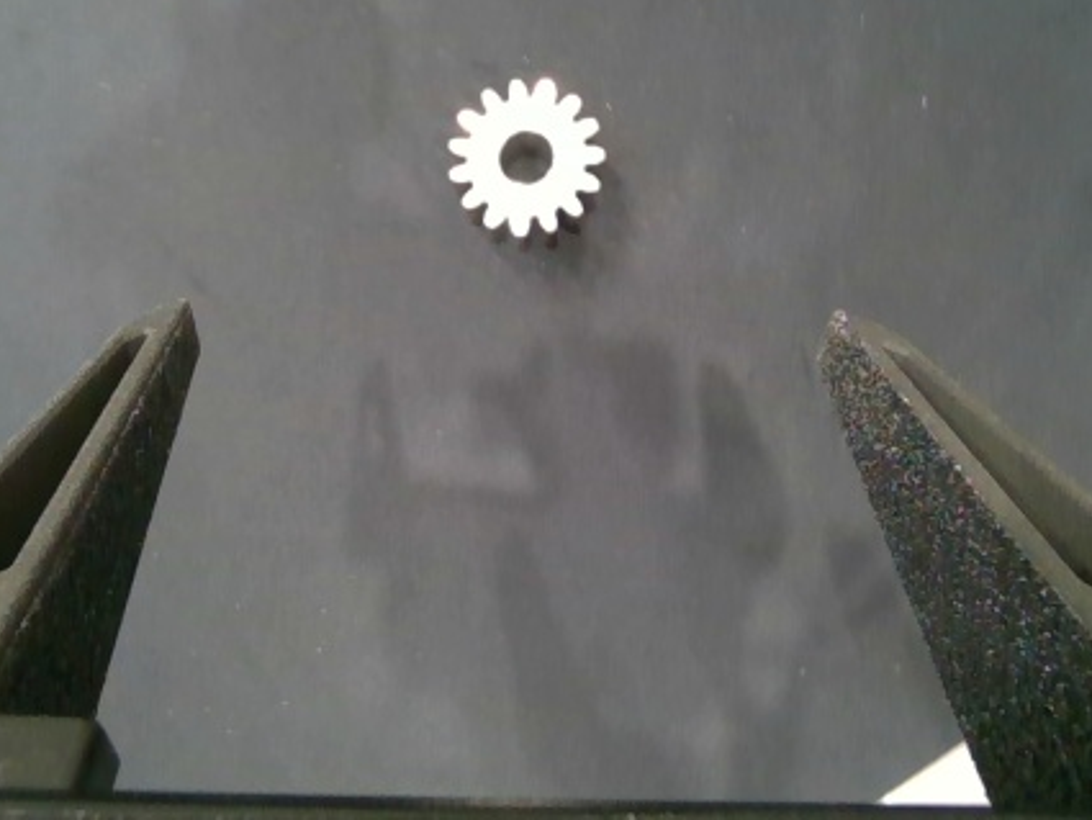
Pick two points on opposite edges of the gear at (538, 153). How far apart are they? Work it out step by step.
Physical size ≈ 4.2 cm
Endpoints: (458, 183), (595, 133)
Size in pixels = √((595 - 458)² + (183 - 133)²) = 146 px
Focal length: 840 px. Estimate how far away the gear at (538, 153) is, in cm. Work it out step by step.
Distance = focal length · physical size / size in pixels = 840 · 4.2 / 146 = 24.2 cm
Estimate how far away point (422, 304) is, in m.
0.257
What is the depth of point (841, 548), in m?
0.246
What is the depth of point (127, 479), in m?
0.095
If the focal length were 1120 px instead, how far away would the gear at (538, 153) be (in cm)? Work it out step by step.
Distance = focal length · physical size / size in pixels = 1120 · 4.2 / 146 = 32.2 cm
